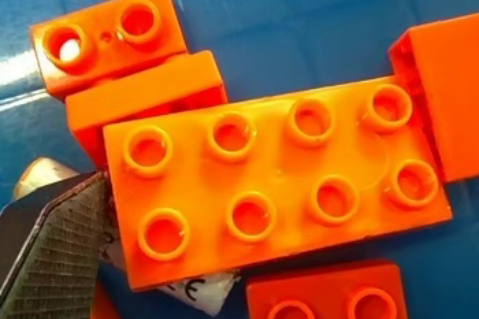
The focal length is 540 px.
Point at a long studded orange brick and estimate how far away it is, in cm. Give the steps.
Pixel: (223, 188)
Edge pixels: (117, 209), (425, 139)
Apparent size = √((425 - 117)² + (209 - 139)²) = 316 px
Real size ≈ 6.0 cm
Distance = focal length × real size / apparent size = 540 × 6.0 / 316 = 10.3 cm
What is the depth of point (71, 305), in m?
0.08
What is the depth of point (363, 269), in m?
0.10
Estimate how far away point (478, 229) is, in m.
0.12
